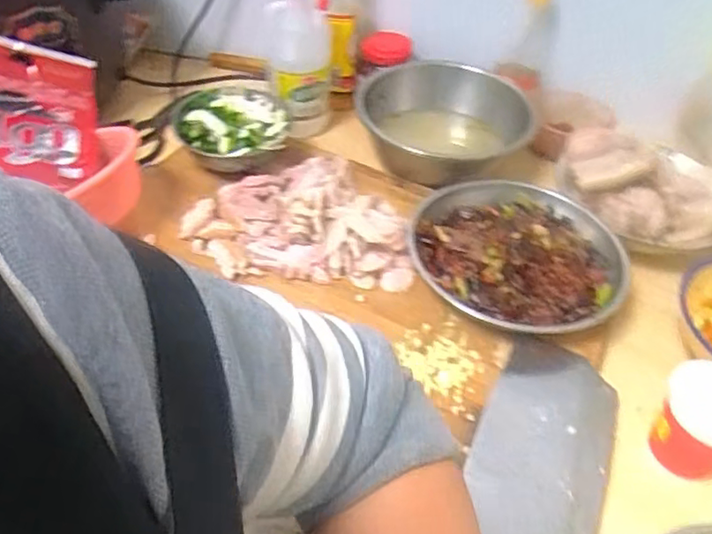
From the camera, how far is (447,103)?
0.881 meters

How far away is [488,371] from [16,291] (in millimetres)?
481

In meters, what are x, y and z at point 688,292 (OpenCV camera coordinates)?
(0.337, 0.025, 0.633)

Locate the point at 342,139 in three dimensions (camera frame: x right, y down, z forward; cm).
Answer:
(-1.9, -18.0, 85.1)

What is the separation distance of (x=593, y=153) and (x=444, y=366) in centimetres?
33.5

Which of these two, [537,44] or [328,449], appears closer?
[328,449]

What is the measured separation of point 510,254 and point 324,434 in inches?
17.69

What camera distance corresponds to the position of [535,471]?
507 mm

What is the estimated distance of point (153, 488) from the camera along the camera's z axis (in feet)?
0.625

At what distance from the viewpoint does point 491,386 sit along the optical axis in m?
0.573

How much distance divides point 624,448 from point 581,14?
0.617 m

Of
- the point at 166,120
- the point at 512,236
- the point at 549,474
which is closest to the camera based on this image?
the point at 549,474

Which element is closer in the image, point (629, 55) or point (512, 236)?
point (512, 236)

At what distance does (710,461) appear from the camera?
0.527m

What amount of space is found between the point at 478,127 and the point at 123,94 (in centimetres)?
52.7

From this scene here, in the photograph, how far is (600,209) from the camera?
0.711m

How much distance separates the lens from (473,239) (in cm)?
68.2

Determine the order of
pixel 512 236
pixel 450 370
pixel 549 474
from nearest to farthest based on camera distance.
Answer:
1. pixel 549 474
2. pixel 450 370
3. pixel 512 236

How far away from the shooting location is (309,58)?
80.8cm

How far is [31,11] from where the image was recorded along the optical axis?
27.36 inches

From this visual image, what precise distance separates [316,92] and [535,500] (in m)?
0.553

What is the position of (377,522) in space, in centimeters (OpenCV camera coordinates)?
(1.0, 11.8, 28.8)
